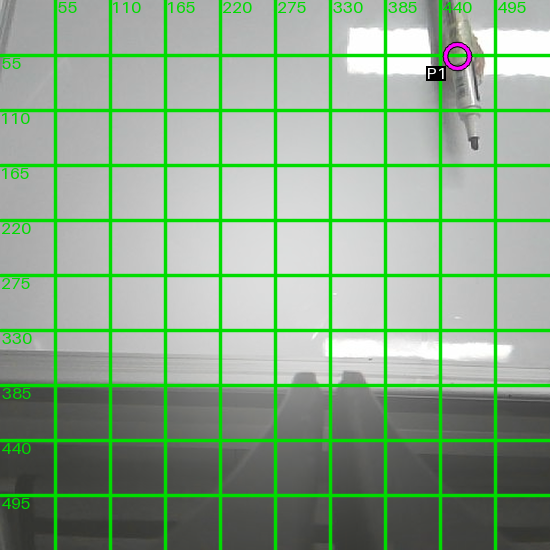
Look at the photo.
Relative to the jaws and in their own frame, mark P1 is 84 millimeters to the right, 62 millimeters up and 277 millimeters forward.
